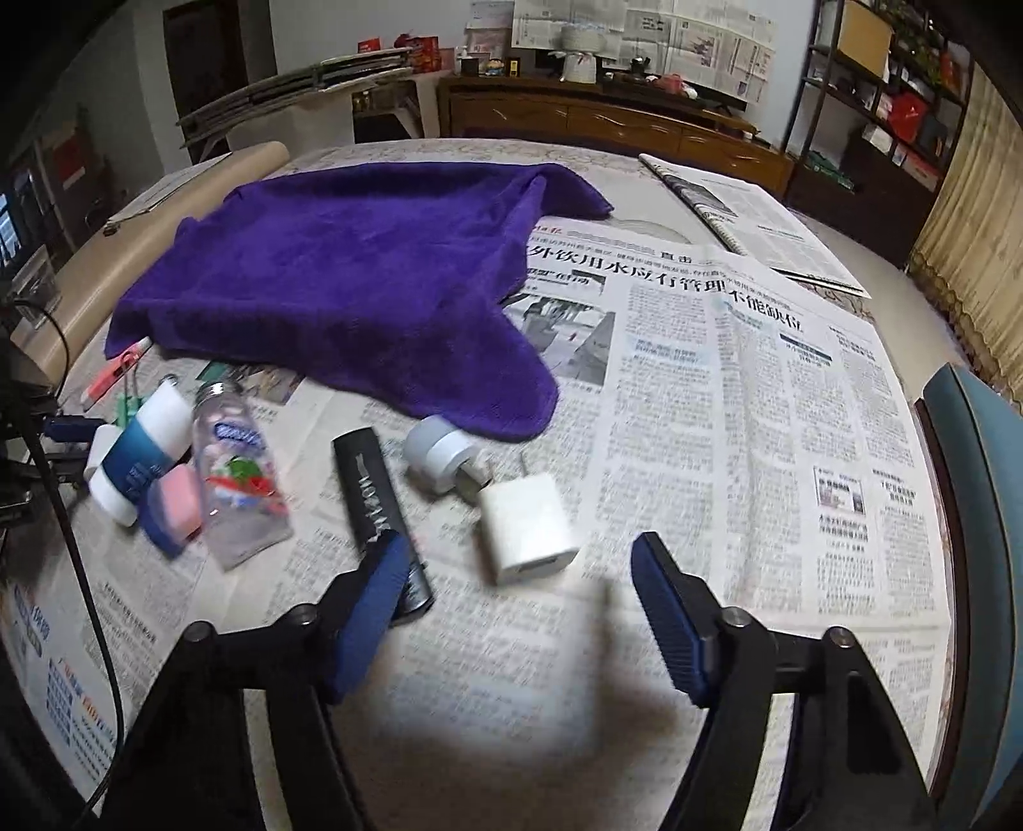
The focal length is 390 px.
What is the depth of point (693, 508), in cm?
15.0
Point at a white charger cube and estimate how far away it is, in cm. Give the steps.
Position in the image: (527, 529)
Opposite edges: (486, 537), (568, 517)
Apparent size = √((568 - 486)² + (537 - 517)²) = 84 px
Actual size ≈ 2.7 cm
Distance from the camera = focal length × actual size / apparent size = 390 × 2.7 / 84 = 12.5 cm
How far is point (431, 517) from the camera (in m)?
0.147
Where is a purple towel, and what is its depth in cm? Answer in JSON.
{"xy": [367, 278], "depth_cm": 22.1}
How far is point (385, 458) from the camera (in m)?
0.152
